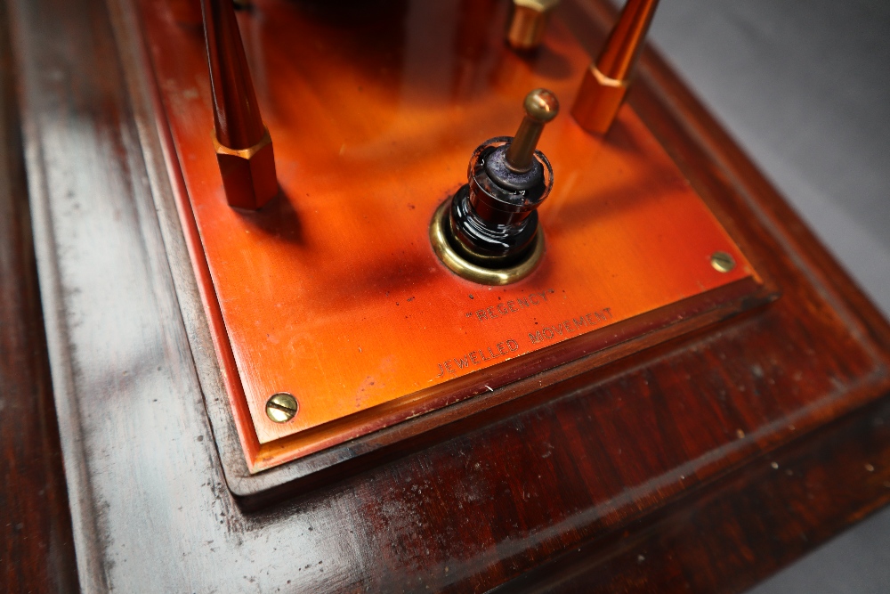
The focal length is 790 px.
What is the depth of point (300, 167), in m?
0.19
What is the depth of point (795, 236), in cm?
22.2
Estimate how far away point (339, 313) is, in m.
0.17
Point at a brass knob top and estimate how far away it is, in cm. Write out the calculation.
Pixel: (531, 129)
Opposite edges: (513, 170), (546, 90)
Span in pixels = √((546 − 513)² + (170 − 90)²) = 87 px
Real span ≈ 1.7 cm
Distance from the camera = focal length × real span ÷ span in pixels = 790 × 1.7 ÷ 87 = 15.4 cm
